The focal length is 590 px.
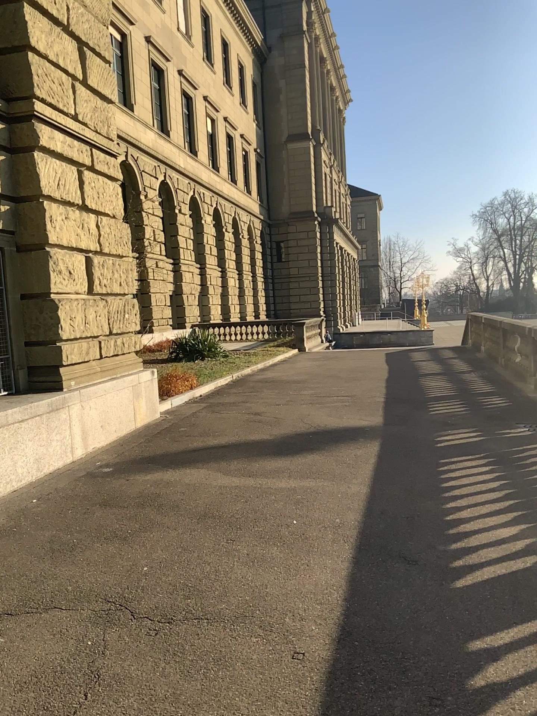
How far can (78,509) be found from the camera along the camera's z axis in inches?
187

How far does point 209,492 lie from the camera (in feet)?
16.3

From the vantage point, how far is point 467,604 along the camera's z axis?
10.4 ft

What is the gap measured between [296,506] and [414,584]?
1419mm

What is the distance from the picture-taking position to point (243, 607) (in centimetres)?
316

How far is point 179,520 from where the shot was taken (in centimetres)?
434

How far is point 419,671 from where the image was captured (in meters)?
2.58

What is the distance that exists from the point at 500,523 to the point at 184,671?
2.63 m

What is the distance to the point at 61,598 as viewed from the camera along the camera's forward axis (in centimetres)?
328

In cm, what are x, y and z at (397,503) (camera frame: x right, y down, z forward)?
(103, 122, 473)

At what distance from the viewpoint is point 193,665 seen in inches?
103

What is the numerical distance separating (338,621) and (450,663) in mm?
581

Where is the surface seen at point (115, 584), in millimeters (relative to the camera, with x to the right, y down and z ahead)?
(-874, 1342, 3398)

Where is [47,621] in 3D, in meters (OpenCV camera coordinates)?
(-1.12, 1.38, 3.02)

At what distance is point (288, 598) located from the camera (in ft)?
10.6
